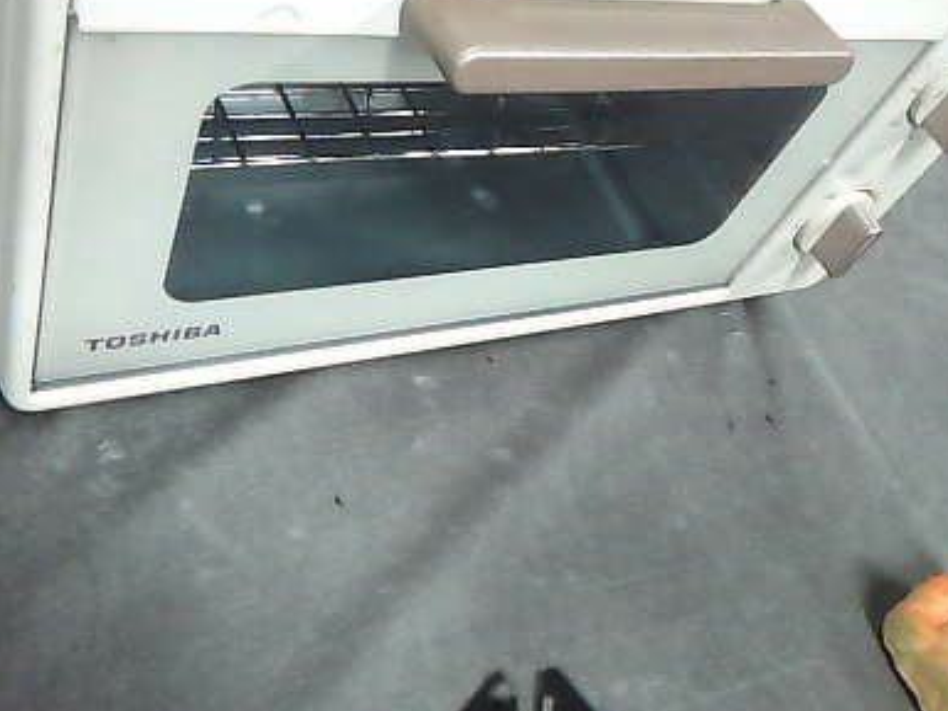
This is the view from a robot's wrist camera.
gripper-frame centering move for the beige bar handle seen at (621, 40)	Right 2.3 cm, up 6.7 cm.
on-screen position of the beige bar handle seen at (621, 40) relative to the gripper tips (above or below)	Above.
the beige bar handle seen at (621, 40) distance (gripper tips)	19.3 cm.
